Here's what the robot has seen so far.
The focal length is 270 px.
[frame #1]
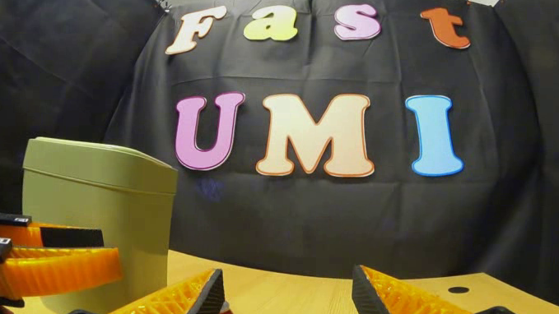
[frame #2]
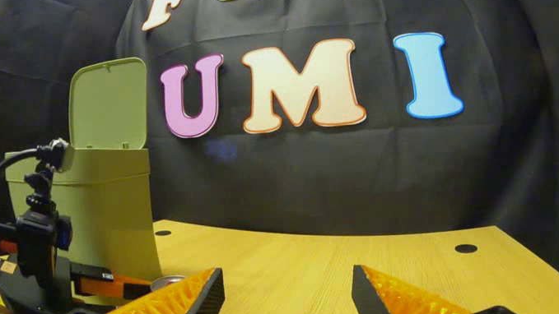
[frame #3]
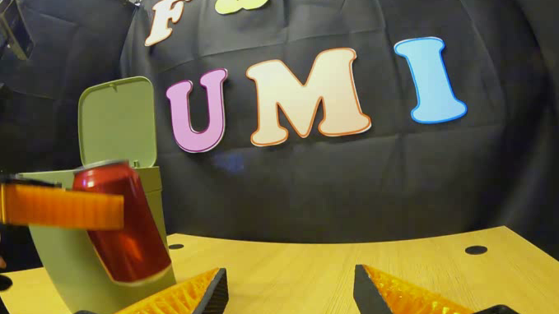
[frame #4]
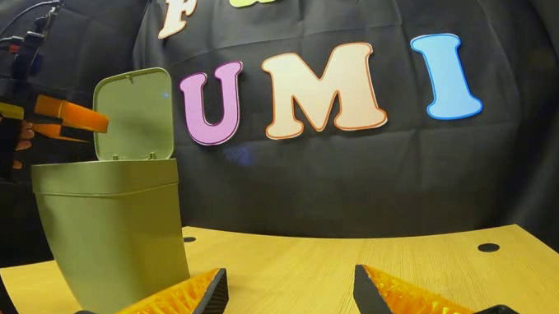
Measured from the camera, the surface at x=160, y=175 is 36.6 centimetres away.
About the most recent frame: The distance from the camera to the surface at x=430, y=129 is 63.5 centimetres.
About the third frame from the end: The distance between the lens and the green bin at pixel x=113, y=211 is 29.8 centimetres.
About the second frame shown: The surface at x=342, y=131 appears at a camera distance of 72.6 centimetres.
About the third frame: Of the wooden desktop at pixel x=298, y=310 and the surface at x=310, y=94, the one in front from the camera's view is the wooden desktop at pixel x=298, y=310.
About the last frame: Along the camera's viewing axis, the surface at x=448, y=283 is 34.9 centimetres out.
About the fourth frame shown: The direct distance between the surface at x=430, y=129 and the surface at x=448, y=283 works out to 46.8 centimetres.
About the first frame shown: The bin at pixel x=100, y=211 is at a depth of 24.8 centimetres.
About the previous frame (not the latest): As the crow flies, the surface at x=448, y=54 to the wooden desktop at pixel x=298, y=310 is 83.3 centimetres.
